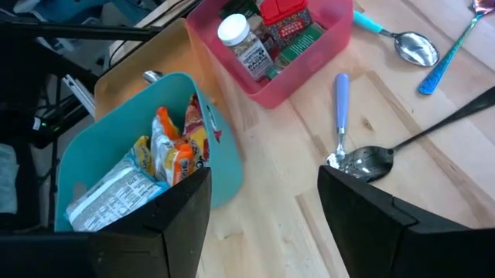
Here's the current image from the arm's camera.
Between the silver spoon near (416, 49) and the white-capped jar, which sits closer to the tool tip?
Answer: The white-capped jar
how much further does the gripper need to advance to be level with the pink bin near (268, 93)
Answer: Around 27.0 cm
aligned with the pink bin within 4 cm?
Answer: Yep
